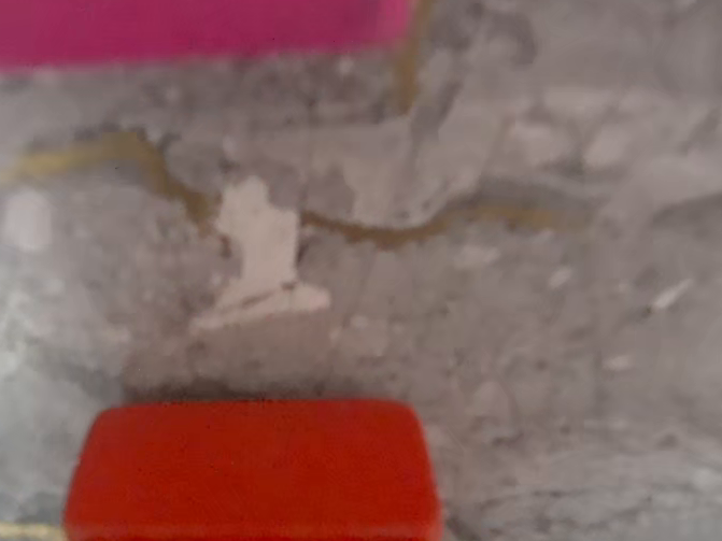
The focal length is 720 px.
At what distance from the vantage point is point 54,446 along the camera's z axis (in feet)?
0.216

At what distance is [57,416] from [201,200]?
2.5 cm

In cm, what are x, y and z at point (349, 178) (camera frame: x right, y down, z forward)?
(-0.1, -0.6, 5.8)

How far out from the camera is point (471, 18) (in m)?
0.054

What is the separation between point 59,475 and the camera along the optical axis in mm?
67

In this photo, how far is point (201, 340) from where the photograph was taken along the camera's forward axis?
63 millimetres

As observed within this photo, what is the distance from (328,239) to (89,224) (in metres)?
0.019

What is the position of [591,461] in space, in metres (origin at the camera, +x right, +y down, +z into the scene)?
(0.023, 0.018, 0.075)

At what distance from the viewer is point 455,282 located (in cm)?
6.4

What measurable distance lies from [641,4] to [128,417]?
48mm

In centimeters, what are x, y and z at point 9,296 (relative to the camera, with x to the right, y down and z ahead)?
(-3.0, 0.2, 5.9)

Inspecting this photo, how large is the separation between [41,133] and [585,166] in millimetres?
42

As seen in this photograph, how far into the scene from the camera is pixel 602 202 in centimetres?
6.2

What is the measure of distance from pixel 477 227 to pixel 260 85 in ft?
0.067

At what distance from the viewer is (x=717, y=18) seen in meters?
0.057

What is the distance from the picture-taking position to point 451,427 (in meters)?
0.071

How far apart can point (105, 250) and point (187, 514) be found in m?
0.021

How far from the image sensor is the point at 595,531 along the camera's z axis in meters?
0.080
